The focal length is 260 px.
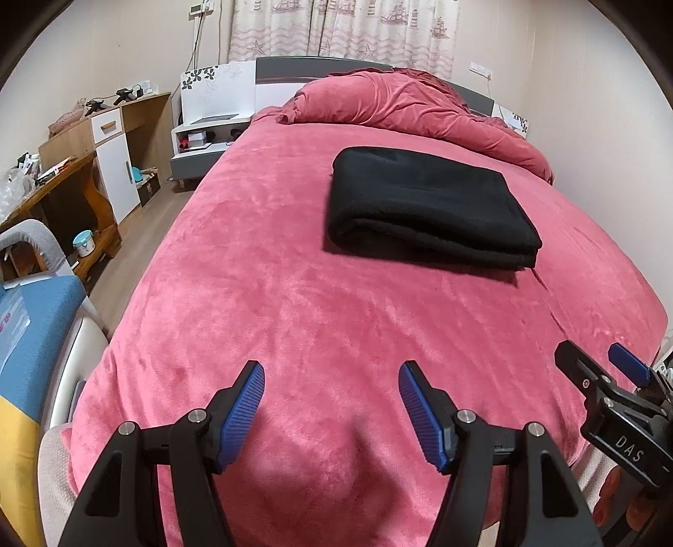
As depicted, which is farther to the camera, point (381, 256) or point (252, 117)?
point (252, 117)

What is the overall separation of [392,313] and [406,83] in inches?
53.73

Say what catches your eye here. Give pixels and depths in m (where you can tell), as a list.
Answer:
- bunched red duvet (404, 110): 0.943 m
- nightstand (202, 143): 1.344 m
- black pants (425, 206): 0.262 m
- bed (274, 274): 0.277 m
- blue-cushioned chair (30, 320)

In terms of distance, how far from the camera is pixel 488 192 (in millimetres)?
325

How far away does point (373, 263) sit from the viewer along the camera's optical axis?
0.985 feet

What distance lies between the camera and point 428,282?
29.1 centimetres

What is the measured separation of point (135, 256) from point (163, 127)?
3.949ft

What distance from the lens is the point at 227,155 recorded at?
605 millimetres

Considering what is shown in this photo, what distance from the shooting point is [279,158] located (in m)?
0.55

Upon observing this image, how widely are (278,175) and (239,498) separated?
0.51 meters

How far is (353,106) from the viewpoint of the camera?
0.91 m

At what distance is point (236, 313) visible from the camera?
0.780 feet

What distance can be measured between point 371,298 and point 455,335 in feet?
0.32

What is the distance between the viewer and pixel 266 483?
0.454 ft

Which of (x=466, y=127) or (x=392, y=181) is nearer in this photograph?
(x=392, y=181)

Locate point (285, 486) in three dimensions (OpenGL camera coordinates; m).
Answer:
(-0.031, -0.131, -0.139)

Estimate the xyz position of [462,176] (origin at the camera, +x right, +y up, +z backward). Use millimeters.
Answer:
(209, 187, -344)

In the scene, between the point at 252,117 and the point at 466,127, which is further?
the point at 252,117
